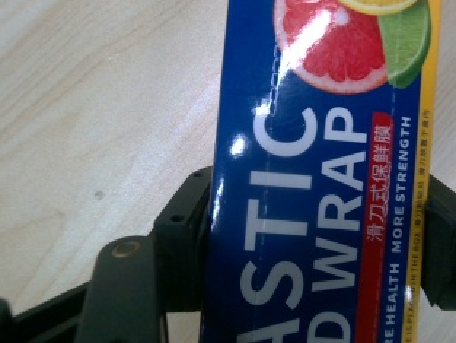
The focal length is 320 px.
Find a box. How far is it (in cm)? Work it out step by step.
Position in the image: (321, 172)
Edge pixels: (215, 159), (427, 175)
Size in the image = √((427 − 215)² + (175 − 159)²) = 213 px
Physical size ≈ 4.2 cm
Distance = focal length × physical size / size in the image = 320 × 4.2 / 213 = 6.3 cm
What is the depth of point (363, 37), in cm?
6.1
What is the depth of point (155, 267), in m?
0.06
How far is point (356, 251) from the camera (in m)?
0.06
